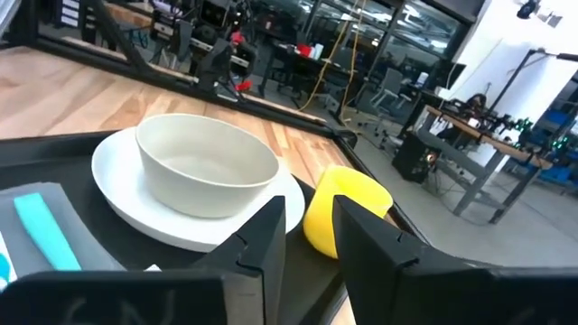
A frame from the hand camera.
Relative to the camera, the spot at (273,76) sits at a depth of 461cm.
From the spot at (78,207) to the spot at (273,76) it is 452cm.
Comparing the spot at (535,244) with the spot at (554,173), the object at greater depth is the spot at (554,173).
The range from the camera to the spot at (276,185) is 45cm.
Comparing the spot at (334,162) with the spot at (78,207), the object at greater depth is the spot at (334,162).
